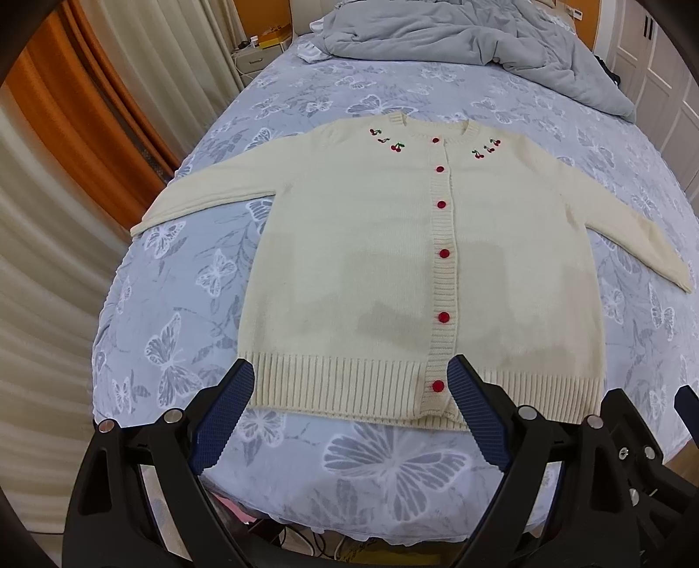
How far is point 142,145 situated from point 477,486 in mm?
1485

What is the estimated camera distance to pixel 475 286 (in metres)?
0.299

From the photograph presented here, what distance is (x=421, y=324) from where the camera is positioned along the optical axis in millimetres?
289

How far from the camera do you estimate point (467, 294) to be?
296 mm

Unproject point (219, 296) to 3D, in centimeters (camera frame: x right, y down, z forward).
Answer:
(-18.1, 1.5, 34.9)

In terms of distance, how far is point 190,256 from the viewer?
0.390m

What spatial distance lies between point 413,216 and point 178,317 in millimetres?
375

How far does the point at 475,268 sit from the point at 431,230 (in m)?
0.079

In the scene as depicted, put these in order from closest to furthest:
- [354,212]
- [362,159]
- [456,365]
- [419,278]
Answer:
1. [456,365]
2. [419,278]
3. [354,212]
4. [362,159]

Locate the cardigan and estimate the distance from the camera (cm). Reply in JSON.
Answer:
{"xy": [420, 271], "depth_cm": 32.1}

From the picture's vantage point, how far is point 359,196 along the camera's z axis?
393mm

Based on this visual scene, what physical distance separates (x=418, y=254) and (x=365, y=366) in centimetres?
15.4

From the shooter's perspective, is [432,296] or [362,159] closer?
[432,296]

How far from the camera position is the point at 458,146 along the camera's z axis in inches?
16.79

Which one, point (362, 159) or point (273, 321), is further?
point (362, 159)

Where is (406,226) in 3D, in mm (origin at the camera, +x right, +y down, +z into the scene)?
(80, -81, 358)

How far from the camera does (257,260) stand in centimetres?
36.1

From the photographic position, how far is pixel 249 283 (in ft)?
1.141
